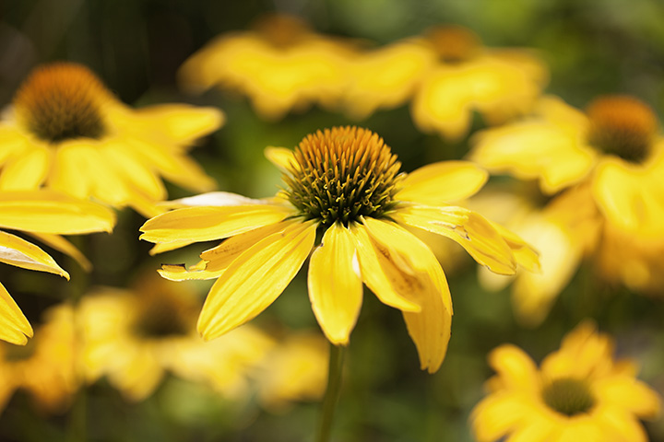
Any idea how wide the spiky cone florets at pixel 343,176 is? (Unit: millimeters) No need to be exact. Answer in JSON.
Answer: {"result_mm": 28}
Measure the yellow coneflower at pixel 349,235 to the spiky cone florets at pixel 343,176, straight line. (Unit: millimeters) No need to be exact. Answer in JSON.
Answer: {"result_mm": 22}
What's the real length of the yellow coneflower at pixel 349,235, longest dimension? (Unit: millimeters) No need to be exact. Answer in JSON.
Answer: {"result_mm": 85}
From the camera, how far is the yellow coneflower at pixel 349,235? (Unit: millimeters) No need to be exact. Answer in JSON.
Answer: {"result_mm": 235}
